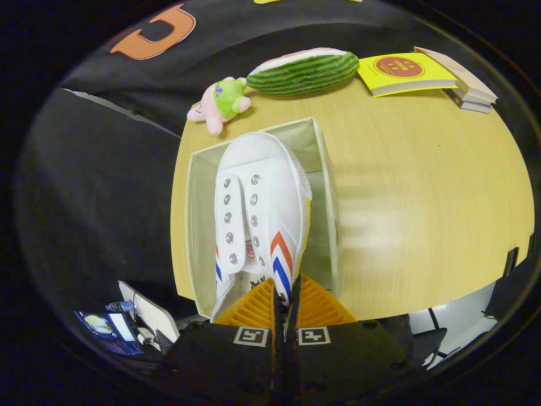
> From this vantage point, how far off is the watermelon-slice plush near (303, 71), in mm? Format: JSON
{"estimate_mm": 296}
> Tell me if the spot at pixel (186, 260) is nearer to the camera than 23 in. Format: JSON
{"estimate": true}
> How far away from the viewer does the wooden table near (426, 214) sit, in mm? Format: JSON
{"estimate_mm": 239}
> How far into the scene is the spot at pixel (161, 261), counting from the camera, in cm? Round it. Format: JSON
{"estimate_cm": 87}
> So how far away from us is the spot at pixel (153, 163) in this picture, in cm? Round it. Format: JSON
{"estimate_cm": 76}
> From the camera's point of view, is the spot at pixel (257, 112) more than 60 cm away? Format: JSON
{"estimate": false}
